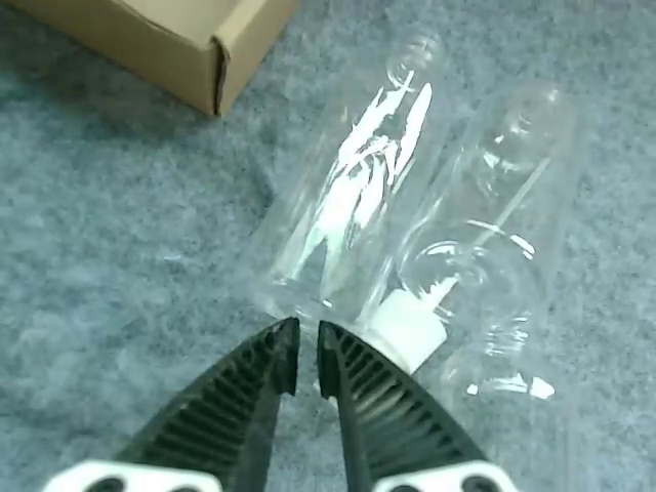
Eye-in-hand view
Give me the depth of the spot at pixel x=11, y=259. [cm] 12.8 centimeters
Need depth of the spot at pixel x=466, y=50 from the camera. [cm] 19.7 centimeters
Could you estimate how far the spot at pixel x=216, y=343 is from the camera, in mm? 137 millimeters
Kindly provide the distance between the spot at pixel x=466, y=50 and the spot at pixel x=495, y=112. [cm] 3.0 centimeters
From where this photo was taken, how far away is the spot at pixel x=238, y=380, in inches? 3.9 inches
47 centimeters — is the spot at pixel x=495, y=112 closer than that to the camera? Yes
